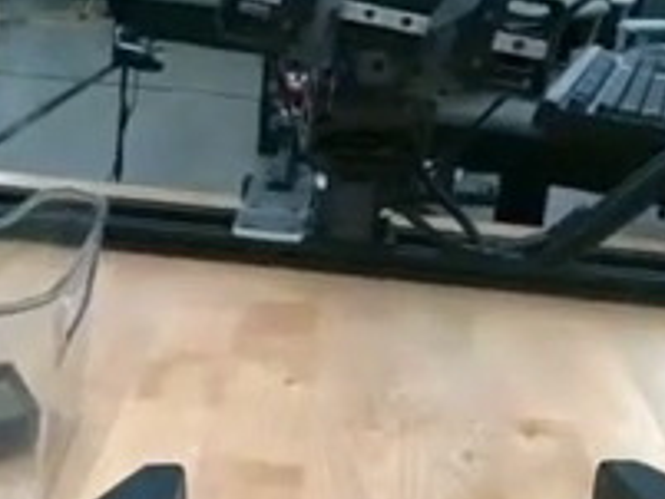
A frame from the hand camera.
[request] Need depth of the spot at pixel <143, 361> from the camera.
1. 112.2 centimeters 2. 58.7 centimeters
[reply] 2
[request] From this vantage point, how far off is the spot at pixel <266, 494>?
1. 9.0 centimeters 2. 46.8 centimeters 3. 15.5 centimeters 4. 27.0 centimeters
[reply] 2
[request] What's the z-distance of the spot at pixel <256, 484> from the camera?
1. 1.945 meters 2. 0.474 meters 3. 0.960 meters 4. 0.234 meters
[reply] 2
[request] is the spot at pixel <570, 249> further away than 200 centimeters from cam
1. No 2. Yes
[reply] 1
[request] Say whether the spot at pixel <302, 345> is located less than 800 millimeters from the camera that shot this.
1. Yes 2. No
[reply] 1
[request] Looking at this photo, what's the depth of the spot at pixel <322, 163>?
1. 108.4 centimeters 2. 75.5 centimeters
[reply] 2
